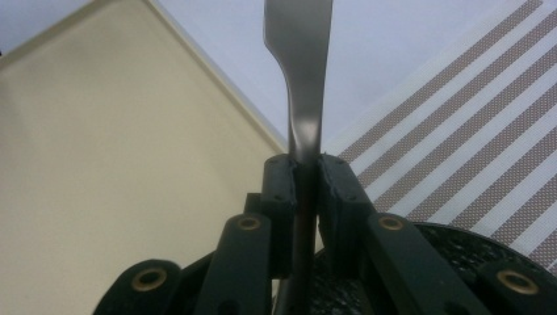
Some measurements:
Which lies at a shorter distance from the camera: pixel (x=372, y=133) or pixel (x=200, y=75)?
Pixel (x=372, y=133).
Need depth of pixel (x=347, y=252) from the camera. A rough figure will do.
72 millimeters.
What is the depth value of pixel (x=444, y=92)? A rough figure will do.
244 millimeters.
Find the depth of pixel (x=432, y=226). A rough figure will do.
182 millimeters.
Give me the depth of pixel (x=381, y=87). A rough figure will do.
254 millimeters.
